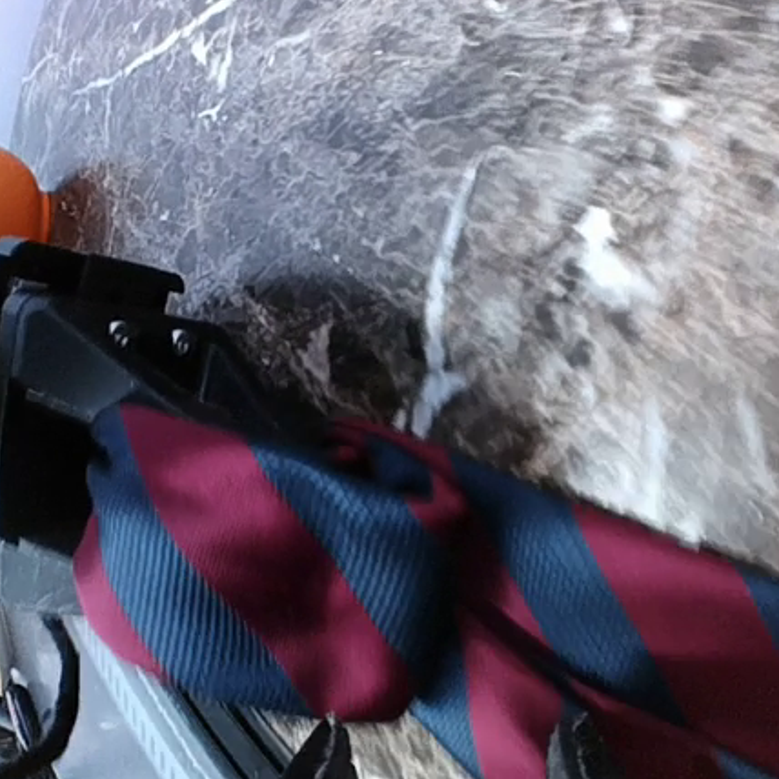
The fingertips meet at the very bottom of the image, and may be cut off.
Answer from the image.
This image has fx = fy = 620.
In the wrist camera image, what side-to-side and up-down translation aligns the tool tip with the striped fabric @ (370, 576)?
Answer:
Left by 1 inch, then up by 1 inch
